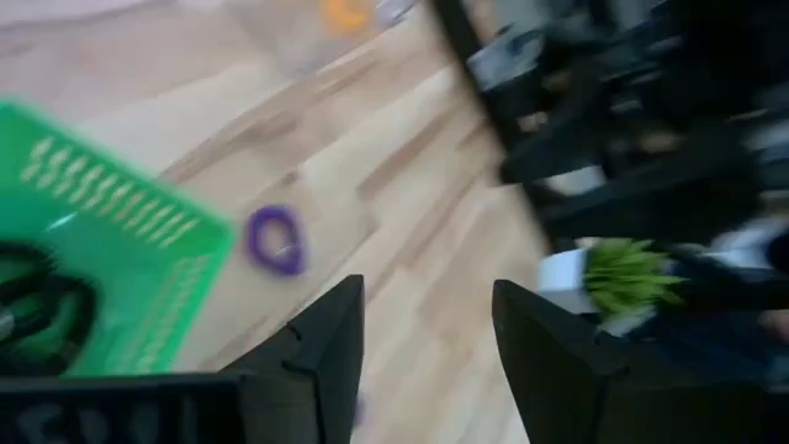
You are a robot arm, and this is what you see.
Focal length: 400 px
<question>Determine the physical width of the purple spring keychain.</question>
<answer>Maybe 40 millimetres.</answer>
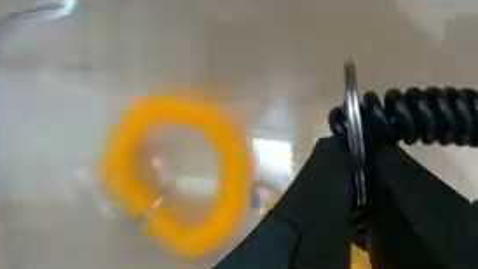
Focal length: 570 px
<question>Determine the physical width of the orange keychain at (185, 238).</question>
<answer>Maybe 56 millimetres.</answer>
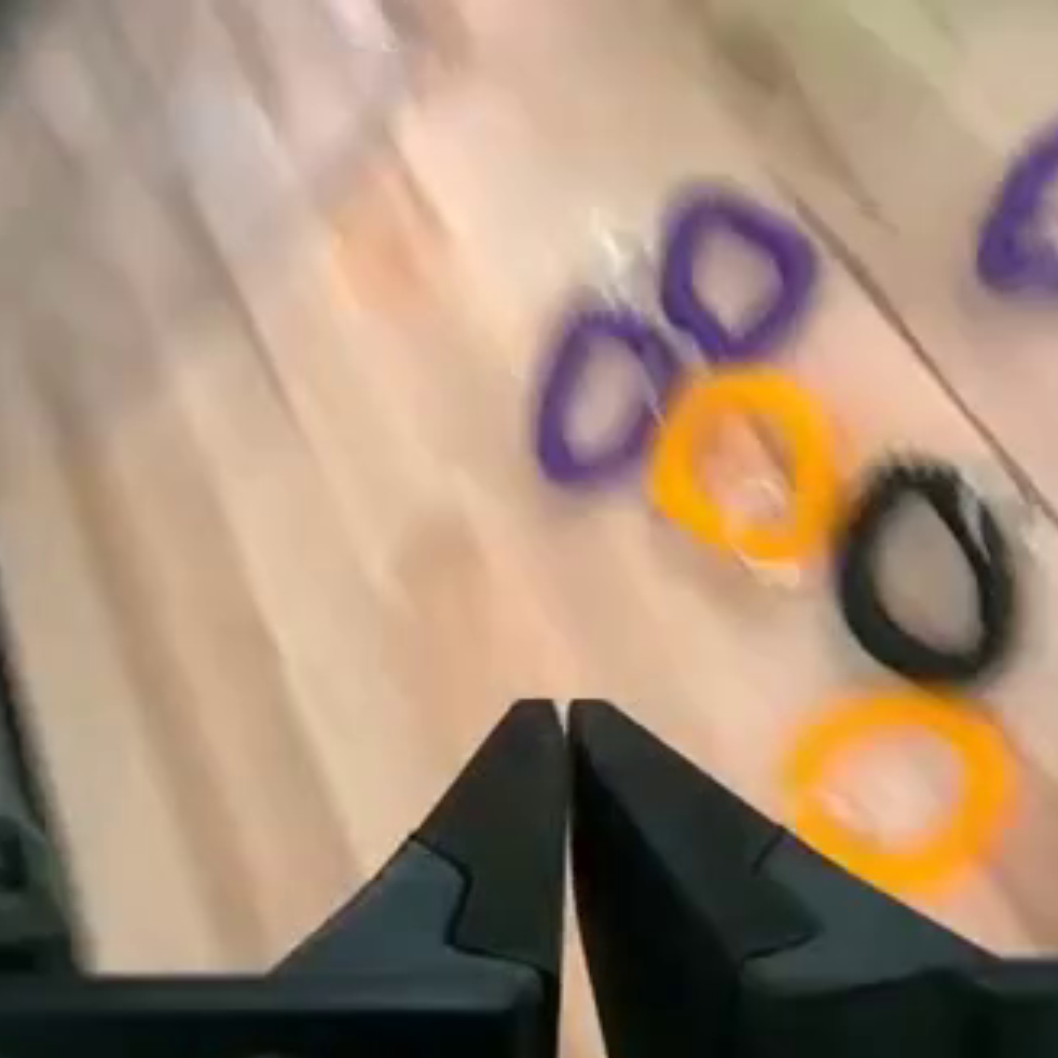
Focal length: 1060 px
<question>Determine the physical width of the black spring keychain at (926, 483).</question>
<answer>Maybe 39 millimetres.</answer>
